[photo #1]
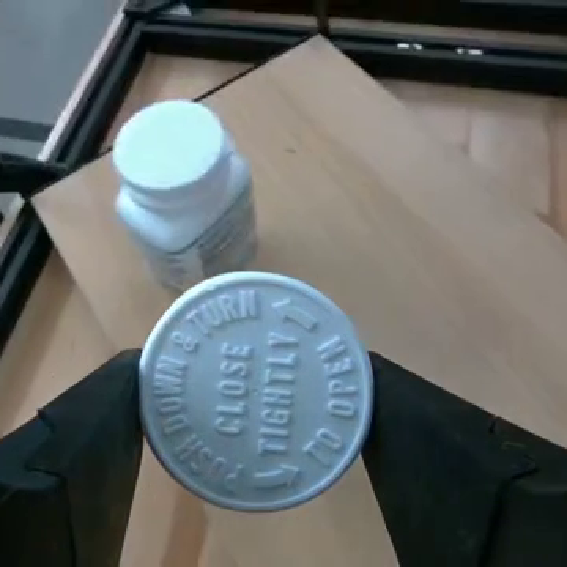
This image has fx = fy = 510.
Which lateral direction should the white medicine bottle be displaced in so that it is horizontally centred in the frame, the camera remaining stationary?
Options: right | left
right
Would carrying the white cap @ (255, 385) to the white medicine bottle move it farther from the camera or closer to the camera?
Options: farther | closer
farther
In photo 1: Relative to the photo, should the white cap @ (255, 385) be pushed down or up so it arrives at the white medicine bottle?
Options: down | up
up
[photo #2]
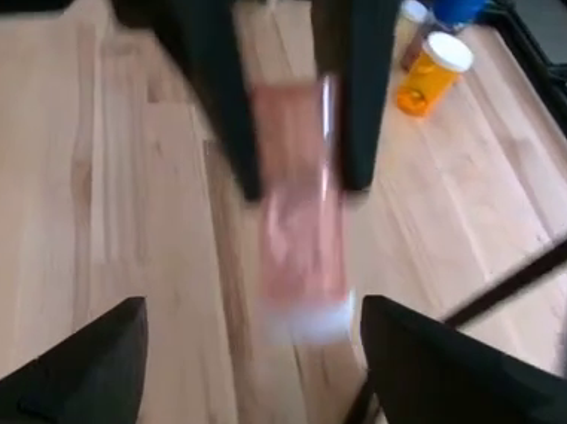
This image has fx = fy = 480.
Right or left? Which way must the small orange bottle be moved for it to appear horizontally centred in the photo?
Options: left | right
left
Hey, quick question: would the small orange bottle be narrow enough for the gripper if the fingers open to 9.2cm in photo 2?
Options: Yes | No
Yes
